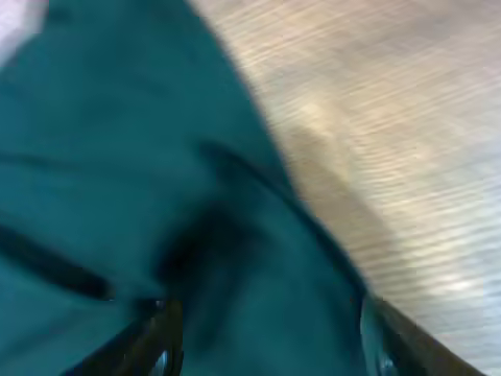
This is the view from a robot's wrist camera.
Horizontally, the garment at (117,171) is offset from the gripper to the left.
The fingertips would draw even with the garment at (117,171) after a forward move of 0.109 meters.
